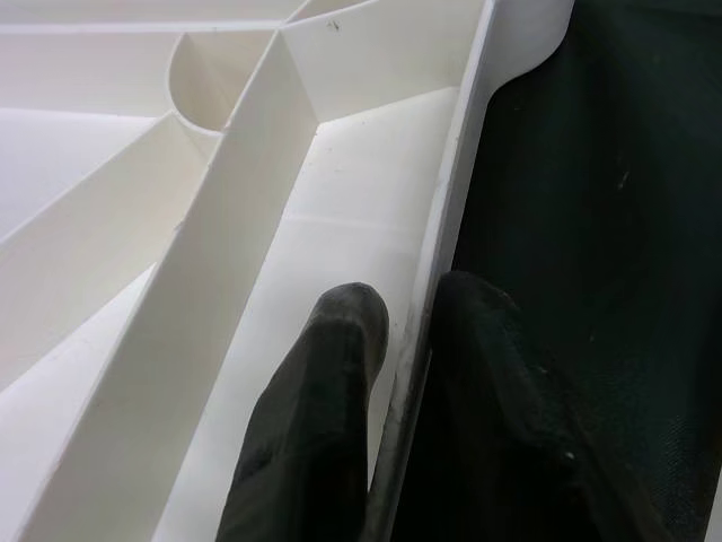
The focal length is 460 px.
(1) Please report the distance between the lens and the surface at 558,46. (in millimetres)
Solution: 167 mm
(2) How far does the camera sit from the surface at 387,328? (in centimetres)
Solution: 9.5 cm
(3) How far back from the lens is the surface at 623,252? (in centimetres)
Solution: 12.4 cm
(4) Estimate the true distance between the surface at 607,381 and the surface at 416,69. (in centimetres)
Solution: 11.7 cm
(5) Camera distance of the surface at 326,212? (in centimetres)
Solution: 16.1 cm
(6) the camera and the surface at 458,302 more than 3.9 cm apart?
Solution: yes
